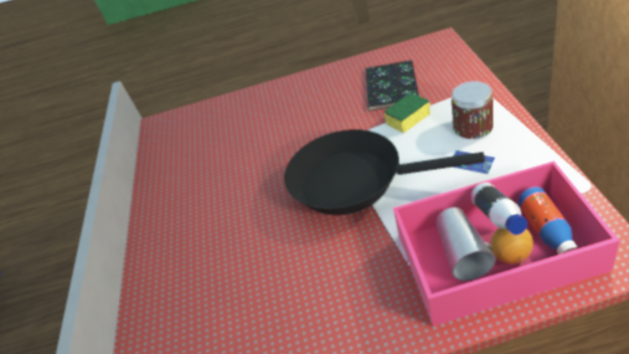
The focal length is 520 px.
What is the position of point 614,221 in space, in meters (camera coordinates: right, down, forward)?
(0.520, 0.077, 0.844)

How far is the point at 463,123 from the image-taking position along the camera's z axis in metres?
1.063

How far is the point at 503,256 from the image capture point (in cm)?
79.2

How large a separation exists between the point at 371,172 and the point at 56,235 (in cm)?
169.6

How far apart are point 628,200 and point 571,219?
70.3cm

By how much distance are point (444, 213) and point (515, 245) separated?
0.135 m

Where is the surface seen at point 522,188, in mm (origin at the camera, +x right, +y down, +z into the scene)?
(379, 20, 904)

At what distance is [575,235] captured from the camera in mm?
838

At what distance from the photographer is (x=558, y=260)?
0.733 meters

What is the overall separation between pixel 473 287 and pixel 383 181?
0.359 meters

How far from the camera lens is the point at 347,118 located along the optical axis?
1.257m

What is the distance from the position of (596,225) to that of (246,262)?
617 millimetres

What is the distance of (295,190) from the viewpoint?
1071 mm

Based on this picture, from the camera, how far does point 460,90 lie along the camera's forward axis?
1066 millimetres

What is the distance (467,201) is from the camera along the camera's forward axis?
90.3cm

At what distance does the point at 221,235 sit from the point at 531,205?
0.598 meters

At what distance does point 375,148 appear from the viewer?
1117 mm

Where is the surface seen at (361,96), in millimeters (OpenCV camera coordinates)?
(123, -203, 1315)
